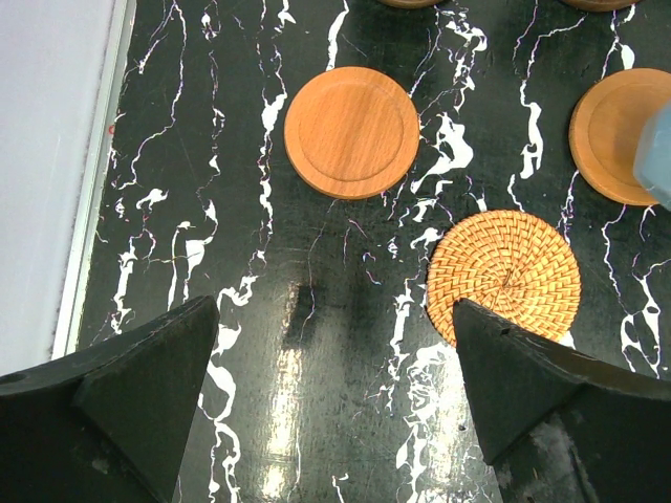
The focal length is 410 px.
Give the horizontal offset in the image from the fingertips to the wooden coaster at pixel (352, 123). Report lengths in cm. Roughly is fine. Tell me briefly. Estimate: 1 cm to the right.
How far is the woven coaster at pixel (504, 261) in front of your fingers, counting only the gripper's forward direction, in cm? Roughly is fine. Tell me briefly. The woven coaster at pixel (504, 261) is 9 cm ahead.
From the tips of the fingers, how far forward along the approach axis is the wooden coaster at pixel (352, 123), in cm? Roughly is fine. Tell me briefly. I'd say 16 cm.
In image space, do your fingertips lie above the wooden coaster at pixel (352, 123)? No.
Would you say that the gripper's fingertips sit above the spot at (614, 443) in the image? Yes.
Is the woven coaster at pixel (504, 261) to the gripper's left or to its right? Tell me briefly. Right, as far as I can tell.
